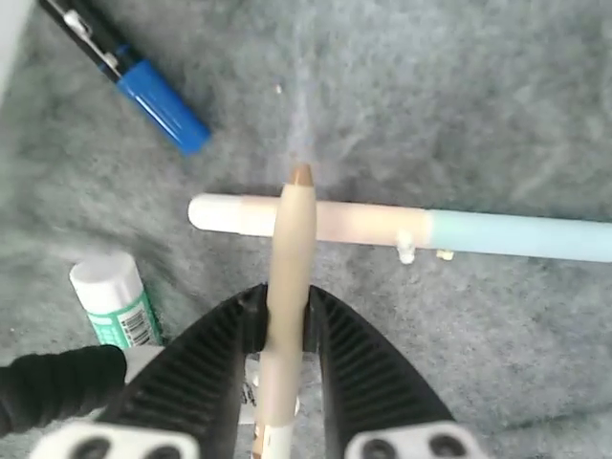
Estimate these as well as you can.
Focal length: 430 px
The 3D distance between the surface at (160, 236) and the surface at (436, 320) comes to 105 mm.
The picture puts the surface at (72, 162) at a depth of 133 mm.
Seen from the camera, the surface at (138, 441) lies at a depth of 71 mm.
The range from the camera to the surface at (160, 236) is 147 mm.
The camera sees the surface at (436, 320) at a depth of 163 mm.
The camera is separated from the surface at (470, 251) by 135 mm.
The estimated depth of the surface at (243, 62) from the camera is 115 mm.
